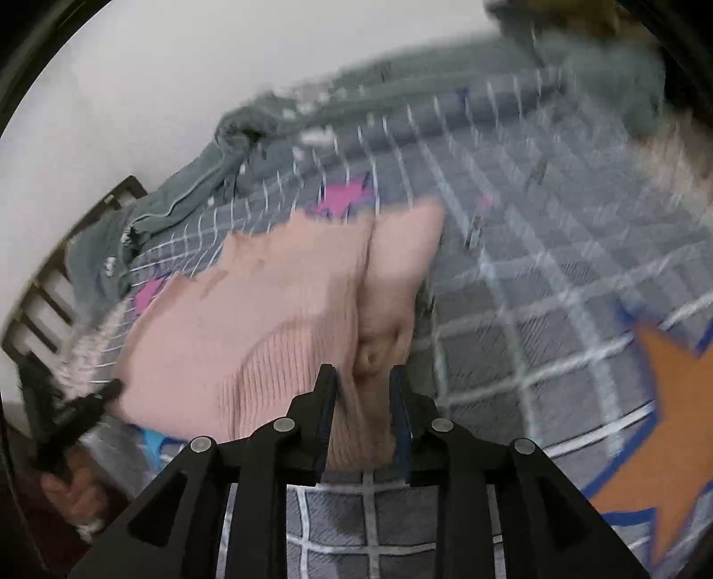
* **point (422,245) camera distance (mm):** 195
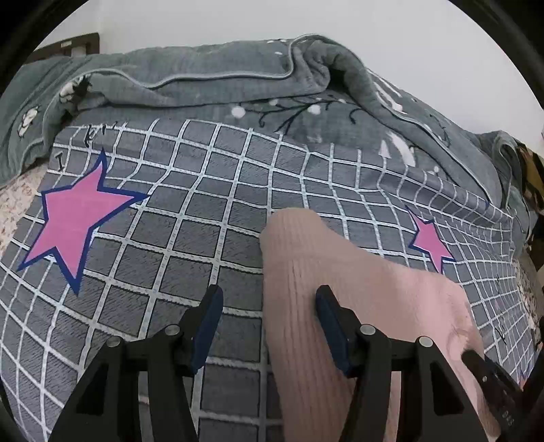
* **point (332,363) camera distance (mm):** 87
